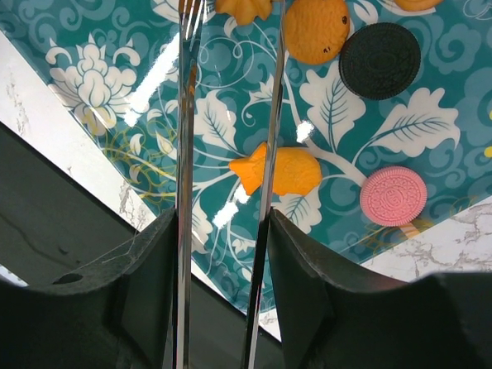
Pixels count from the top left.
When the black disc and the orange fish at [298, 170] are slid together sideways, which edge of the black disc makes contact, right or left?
left
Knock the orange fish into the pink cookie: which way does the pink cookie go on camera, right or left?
right
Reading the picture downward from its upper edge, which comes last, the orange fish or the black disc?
the orange fish
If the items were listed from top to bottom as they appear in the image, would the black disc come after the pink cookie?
no
